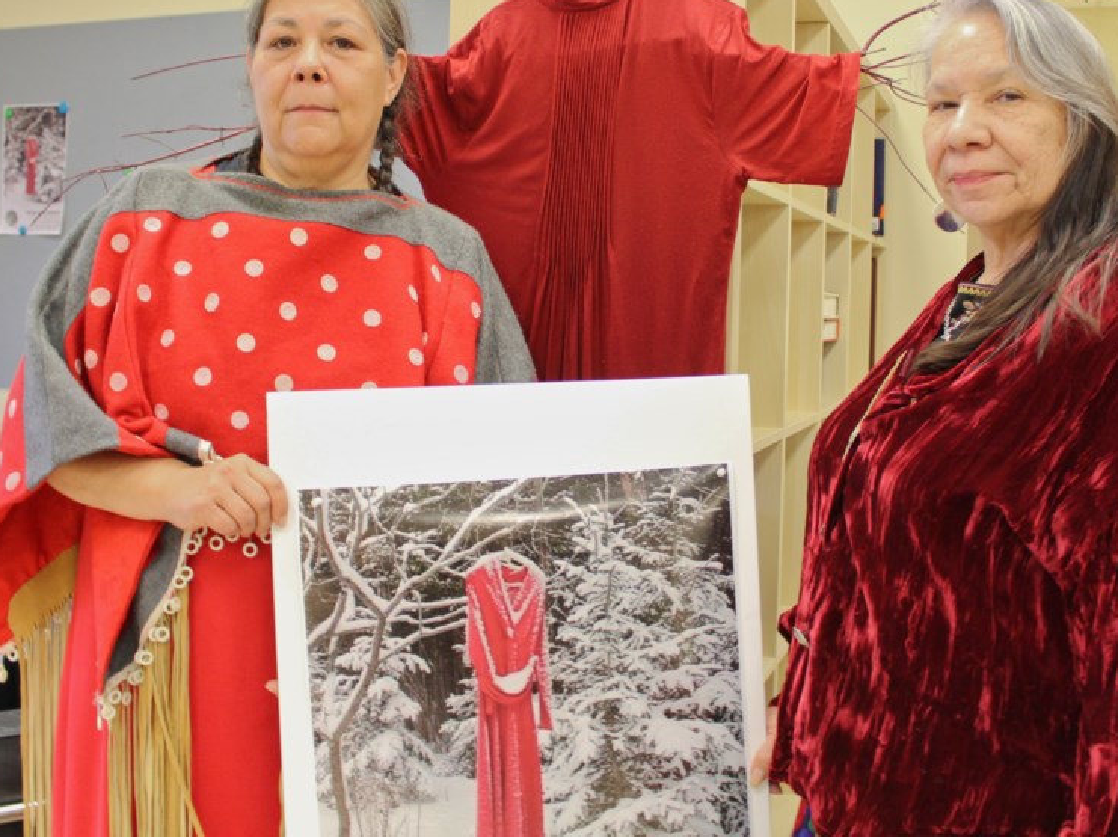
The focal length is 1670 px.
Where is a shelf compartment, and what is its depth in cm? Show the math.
Location: (761, 305)
Edge pixels: (761, 202), (764, 426)
Span in the image = sqrt((764 - 761)^2 + (426 - 202)^2) = 224 px
Actual span ≈ 33.6 cm
Depth = focal length * actual span / span in the image = 1670 * 33.6 / 224 = 250.5 cm
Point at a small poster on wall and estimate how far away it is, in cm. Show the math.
Location: (33, 169)
Edge pixels: (29, 234), (36, 106)
Span in the image = sqrt((36 - 29)^2 + (234 - 106)^2) = 128 px
Actual span ≈ 30.0 cm
Depth = focal length * actual span / span in the image = 1670 * 30.0 / 128 = 391.4 cm
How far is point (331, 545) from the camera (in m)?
1.57
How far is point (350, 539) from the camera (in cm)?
157.4
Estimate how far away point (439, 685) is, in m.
1.57
